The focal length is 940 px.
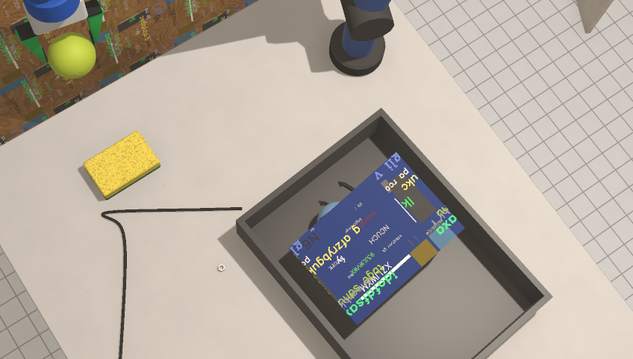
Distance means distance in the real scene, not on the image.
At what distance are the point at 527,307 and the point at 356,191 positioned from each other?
1.149ft

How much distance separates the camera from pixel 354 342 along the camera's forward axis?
1467mm

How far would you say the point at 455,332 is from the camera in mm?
1482

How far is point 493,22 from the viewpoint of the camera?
2604mm

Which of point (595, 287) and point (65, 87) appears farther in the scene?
point (65, 87)

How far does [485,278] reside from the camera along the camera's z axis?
4.962ft

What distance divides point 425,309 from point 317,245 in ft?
0.74

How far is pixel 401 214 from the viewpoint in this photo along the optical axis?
139.4 cm

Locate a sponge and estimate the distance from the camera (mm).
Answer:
(122, 164), 1514 mm

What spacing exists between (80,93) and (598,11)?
4.634ft

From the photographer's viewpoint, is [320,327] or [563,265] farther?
[563,265]

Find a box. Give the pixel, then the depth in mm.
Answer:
[376, 238], 1391 mm

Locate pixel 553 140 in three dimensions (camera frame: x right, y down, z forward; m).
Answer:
(0.631, -0.104, 2.502)

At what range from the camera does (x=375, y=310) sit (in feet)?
4.87

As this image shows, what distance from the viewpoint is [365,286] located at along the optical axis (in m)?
1.38

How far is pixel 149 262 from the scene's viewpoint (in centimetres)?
149.1

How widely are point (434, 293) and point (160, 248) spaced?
44.2 centimetres

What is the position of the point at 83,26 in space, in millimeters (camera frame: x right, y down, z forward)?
(-407, -266, 1637)

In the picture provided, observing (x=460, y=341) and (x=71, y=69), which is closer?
(x=71, y=69)
